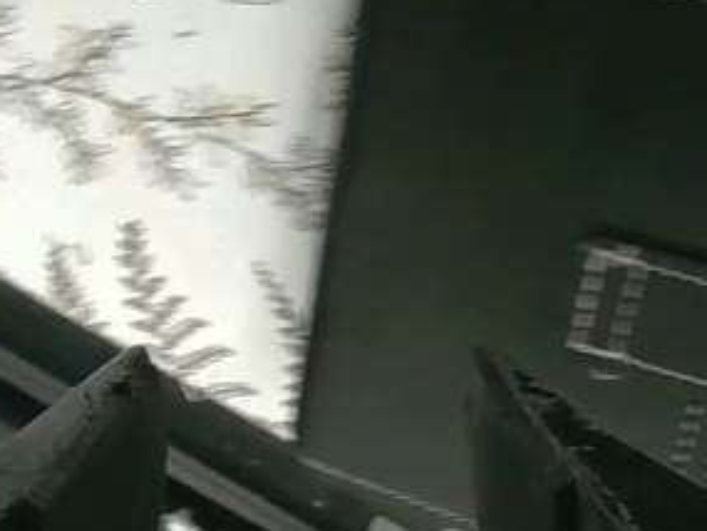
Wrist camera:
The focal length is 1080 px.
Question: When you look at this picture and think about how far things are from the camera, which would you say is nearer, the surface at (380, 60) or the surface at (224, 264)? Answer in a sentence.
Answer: Looking at the surface at (380, 60) and the surface at (224, 264), the camera sits closer to the surface at (380, 60).

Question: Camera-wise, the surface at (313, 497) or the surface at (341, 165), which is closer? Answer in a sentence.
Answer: Between the surface at (313, 497) and the surface at (341, 165), the lens is nearest to the surface at (341, 165).

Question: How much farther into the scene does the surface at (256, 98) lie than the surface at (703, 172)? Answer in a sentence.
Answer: The distance from the camera to the surface at (256, 98) exceeds that to the surface at (703, 172) by 4.0 centimetres.

